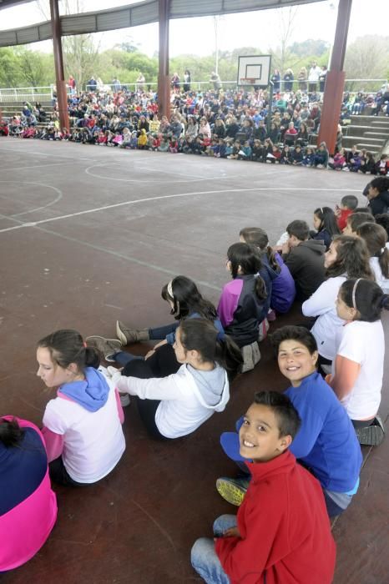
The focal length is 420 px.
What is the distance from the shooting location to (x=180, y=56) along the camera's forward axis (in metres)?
51.1

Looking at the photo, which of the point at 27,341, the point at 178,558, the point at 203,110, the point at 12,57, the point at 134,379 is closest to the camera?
the point at 178,558

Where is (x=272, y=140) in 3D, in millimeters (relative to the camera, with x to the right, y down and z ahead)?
(2840, -5514, 15219)

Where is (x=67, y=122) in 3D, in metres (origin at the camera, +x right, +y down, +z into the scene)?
(-6.33, -8.45, 20.80)

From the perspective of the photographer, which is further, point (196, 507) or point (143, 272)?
point (143, 272)

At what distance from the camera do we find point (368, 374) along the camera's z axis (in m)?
2.02

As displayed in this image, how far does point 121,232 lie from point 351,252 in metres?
3.80

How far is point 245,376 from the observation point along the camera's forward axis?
9.60 feet

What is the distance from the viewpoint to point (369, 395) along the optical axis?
6.87 feet

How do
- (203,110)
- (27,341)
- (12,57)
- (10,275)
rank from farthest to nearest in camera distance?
(12,57) → (203,110) → (10,275) → (27,341)

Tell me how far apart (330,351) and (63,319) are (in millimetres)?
2174

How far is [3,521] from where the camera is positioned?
1449 millimetres

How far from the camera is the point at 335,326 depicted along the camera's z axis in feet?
8.90

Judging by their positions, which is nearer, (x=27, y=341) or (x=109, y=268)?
(x=27, y=341)

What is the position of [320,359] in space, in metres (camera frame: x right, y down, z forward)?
(0.87, 0.46, 2.86)

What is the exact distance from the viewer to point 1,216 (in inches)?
257

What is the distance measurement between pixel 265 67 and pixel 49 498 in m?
17.4

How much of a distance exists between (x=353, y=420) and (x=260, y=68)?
16837 millimetres

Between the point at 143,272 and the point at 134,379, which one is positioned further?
the point at 143,272

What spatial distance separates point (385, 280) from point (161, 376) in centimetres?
212

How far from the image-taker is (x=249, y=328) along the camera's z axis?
116 inches

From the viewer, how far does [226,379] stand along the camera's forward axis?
6.85 feet

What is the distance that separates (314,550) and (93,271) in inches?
147
